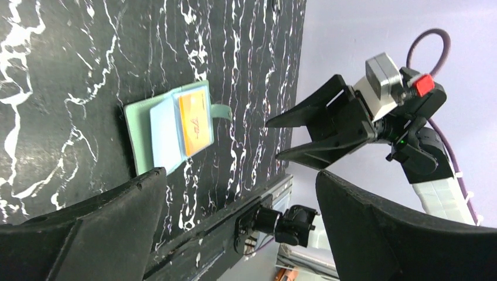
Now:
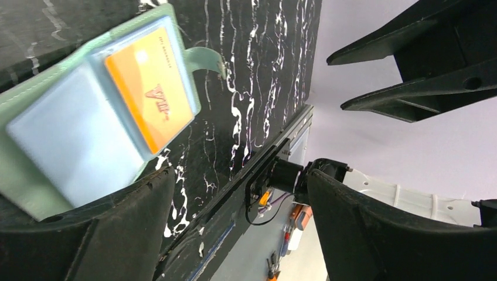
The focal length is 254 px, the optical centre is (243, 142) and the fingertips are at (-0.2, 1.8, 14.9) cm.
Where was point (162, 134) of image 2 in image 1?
[193, 145]
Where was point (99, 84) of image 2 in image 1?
[173, 108]
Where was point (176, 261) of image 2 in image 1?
[180, 258]
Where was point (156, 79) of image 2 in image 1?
[196, 114]
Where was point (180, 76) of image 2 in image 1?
[207, 116]
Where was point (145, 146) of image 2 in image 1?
[183, 149]
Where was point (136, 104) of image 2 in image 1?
[185, 124]
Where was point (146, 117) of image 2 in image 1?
[188, 133]
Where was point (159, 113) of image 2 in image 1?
[194, 132]
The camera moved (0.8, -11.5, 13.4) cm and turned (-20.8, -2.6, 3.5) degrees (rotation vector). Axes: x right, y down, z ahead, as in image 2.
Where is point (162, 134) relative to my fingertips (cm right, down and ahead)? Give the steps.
Match in image 1: (193, 145)
Lens distortion: small
With the camera's turn undone = (193, 145) rotated by (20.8, 2.6, -3.5) degrees = (200, 52)
Shift in y = 52 - 134 = -82 px
Pixels from centre = 52 - 142 = -90 px
Depth = (focal length * move down - pixels from centre * move ahead) / shift = (254 * (-11.5) - (-90) * 13.4) / (-82) = (-2921 - (-1206)) / (-82) = -1715 / (-82) = 20.9 cm
Right of the camera = (x - centre x) * depth / focal length = (162 - 243) * 20.9 / 254 = -6.7 cm
Down from the camera = (y - centre y) * depth / focal length = (134 - 142) * 20.9 / 254 = -0.7 cm
Offset = (right, down, depth) - fingertips = (-6.7, -0.7, 20.9) - (-0.2, 1.8, 14.9) = (-6.5, -2.5, 6.0) cm
If I closed now, would that point be between the fingertips? no
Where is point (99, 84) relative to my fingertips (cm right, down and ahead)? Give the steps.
Match in image 1: (173, 108)
Lens distortion: small
With the camera's turn undone = (173, 108) rotated by (20.8, 2.6, -3.5) degrees = (172, 11)
Shift in x = 172 - 99 = 73 px
Pixels from centre = 172 - 243 = -71 px
Depth = (focal length * move right - pixels from centre * move ahead) / shift = (254 * 0.8 - (-71) * 13.4) / 73 = (203.2 - (-951.4)) / 73 = 1154.6 / 73 = 15.8 cm
Right of the camera ≈ -9.1 cm
Down from the camera ≈ -3.7 cm
Offset = (right, down, depth) - fingertips = (-9.1, -3.7, 15.8) - (-0.2, 1.8, 14.9) = (-8.9, -5.5, 0.9) cm
If I closed now, would that point be between the fingertips? no
